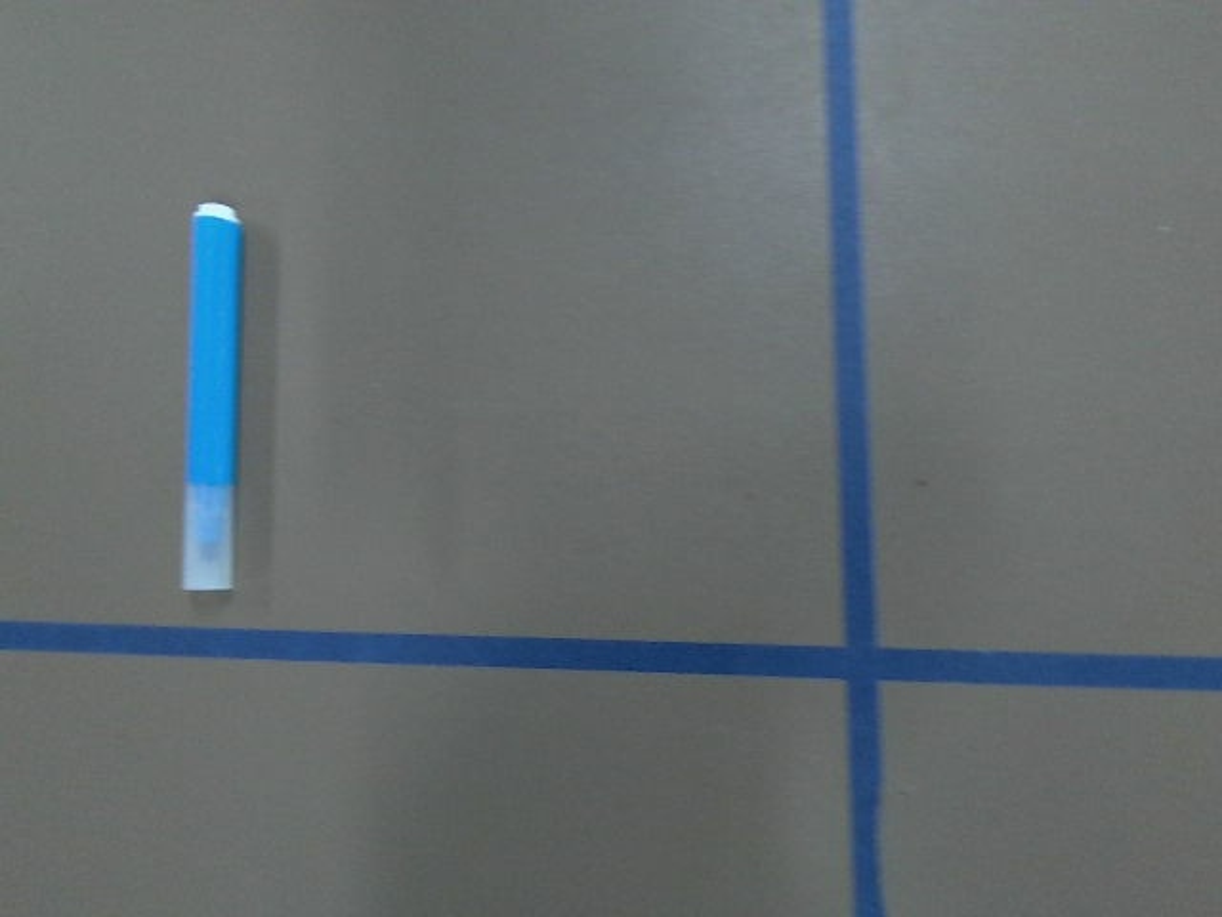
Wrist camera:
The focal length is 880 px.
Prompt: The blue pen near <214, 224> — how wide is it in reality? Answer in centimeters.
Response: 1.7 cm

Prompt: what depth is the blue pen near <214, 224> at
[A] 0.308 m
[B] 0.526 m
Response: [A] 0.308 m

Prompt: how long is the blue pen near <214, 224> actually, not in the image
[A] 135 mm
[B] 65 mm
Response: [A] 135 mm

